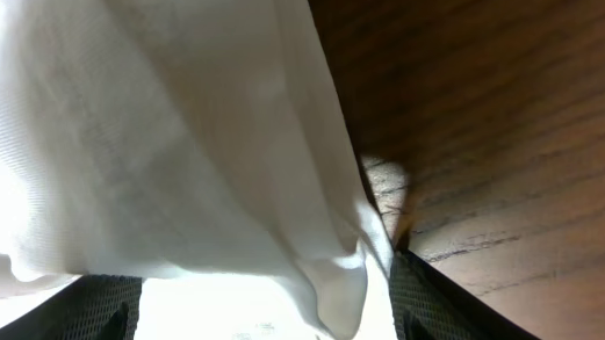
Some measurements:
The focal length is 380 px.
Relative to the gripper, where exactly is the white cloth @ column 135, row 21: left/right, above/below, ahead/behind?

Should be 2.3 cm to the left, 6.3 cm up and 0.1 cm back.

